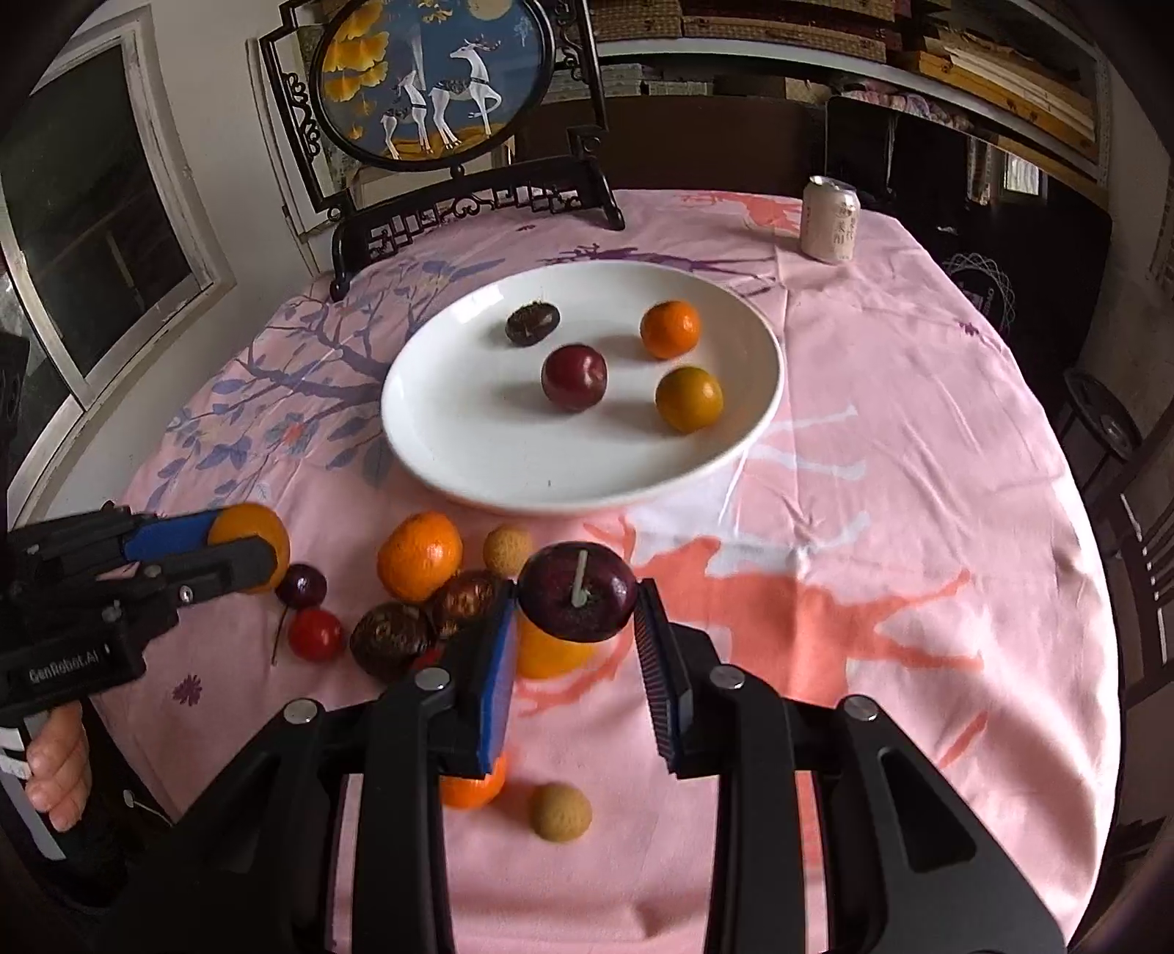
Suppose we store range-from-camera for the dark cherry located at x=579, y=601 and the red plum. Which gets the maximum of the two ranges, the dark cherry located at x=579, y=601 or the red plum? The red plum
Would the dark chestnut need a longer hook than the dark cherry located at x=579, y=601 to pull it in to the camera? Yes
